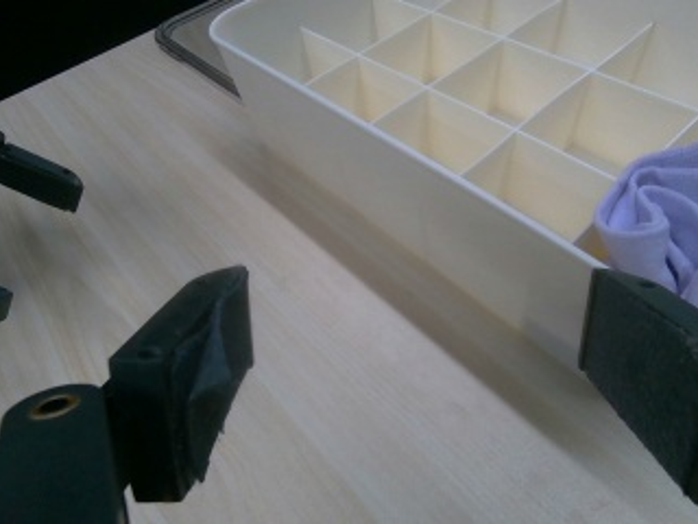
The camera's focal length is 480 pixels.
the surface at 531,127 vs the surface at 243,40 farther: The surface at 243,40.
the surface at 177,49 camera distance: 41.1 centimetres.
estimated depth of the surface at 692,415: 6.8 centimetres.
